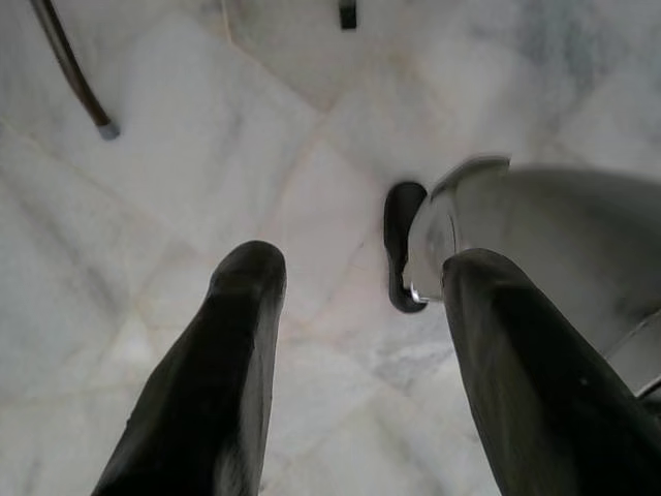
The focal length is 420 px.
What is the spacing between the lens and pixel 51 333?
27.31 inches

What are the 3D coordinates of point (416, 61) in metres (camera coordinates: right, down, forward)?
(0.114, -0.252, 0.579)

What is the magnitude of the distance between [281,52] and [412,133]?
0.214 metres

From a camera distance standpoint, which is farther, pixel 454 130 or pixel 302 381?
pixel 302 381

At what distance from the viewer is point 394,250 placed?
60.8 cm

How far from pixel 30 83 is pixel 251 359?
730 mm

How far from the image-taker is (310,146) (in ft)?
1.991

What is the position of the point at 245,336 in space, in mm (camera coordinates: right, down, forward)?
(-13, 14, 64)

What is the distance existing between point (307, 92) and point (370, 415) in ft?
1.693

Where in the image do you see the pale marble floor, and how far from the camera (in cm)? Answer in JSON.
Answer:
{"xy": [207, 155], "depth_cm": 61.7}

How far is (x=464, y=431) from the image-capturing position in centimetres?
69.3

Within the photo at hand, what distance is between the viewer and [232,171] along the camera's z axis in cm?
62.0

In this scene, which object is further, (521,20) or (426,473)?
(426,473)

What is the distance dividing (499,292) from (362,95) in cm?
55.6

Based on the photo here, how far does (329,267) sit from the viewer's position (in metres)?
0.642

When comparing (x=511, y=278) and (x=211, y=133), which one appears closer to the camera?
(x=511, y=278)

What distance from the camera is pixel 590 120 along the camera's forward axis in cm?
58.9

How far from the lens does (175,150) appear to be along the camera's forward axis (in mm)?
617
